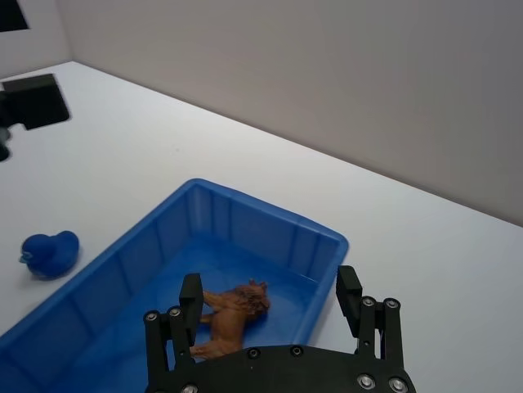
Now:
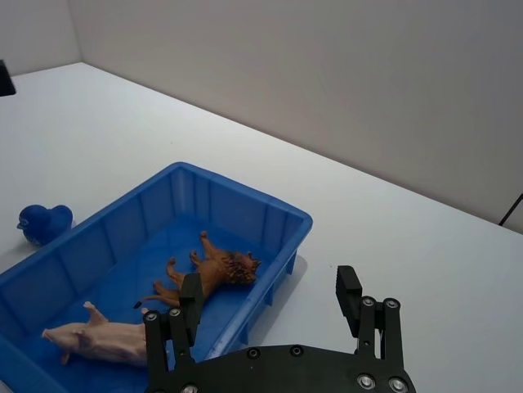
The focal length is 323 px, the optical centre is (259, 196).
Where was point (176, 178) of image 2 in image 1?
[192, 196]
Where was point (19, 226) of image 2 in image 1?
[21, 259]
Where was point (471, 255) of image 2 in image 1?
[507, 266]
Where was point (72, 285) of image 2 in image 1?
[87, 327]
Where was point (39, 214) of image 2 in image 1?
[43, 245]
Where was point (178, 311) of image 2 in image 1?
on the gripper
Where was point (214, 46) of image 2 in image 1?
[218, 43]
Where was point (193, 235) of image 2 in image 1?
[212, 257]
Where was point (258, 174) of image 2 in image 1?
[273, 183]
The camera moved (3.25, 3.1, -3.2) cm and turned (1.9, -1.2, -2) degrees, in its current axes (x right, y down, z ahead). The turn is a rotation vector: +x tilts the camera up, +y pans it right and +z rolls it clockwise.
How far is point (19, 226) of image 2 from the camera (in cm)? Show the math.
Same point in image 1: (21, 259)
Lens distortion: small
Without the rotation = (21, 259) rotated by (-1.9, 1.2, 2) degrees = (28, 261)
Shift in y = 261 - 226 = 35 px
Pixels from centre = 261 - 196 = 65 px
Depth = (focal length · move down - pixels from centre · move ahead) / shift = (323 · 3.1 - 65 · (-3.2)) / 35 = (1001.3 - (-208)) / 35 = 1209.3 / 35 = 34.6 cm
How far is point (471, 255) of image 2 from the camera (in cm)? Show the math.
Same point in image 1: (507, 266)
Lens distortion: small
Without the rotation = (507, 266) rotated by (-1.9, 1.2, 2) degrees = (517, 288)
Shift in x = 517 - 471 = 46 px
Pixels from centre = 517 - 259 = 258 px
Depth = (focal length · move right - pixels from centre · move ahead) / shift = (323 · 3.25 - 258 · (-3.2)) / 46 = (1049.75 - (-825.6)) / 46 = 1875.35 / 46 = 40.8 cm
